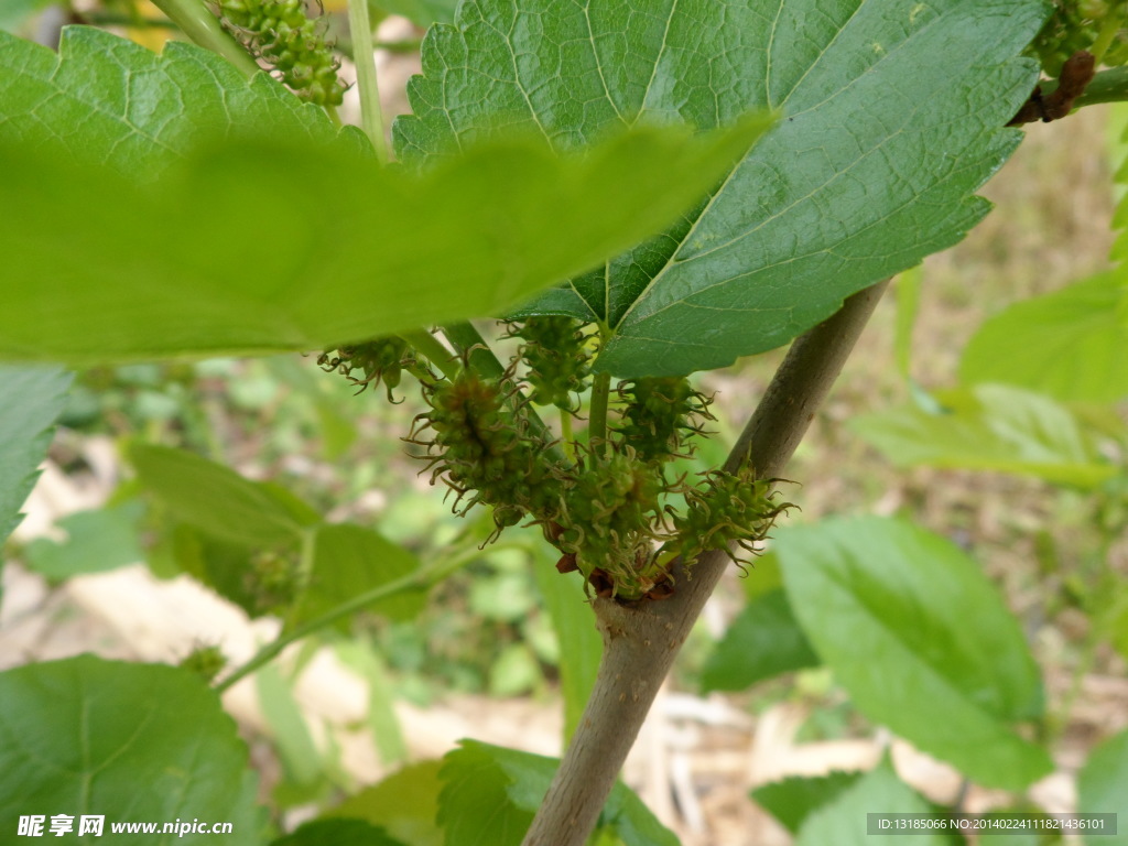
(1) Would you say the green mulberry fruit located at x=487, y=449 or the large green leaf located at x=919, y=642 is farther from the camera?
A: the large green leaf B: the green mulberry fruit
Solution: A
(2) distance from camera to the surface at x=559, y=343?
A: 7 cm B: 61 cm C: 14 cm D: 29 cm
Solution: C
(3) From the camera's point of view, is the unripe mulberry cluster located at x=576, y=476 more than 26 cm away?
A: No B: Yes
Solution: A
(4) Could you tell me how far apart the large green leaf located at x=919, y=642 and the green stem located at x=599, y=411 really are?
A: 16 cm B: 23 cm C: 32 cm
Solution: A
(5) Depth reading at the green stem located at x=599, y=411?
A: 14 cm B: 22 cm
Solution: A
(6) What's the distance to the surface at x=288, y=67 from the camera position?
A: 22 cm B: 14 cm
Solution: B
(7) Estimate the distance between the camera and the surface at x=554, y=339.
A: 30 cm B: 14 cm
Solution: B
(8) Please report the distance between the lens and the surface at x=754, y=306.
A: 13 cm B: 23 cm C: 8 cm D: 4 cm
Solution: A
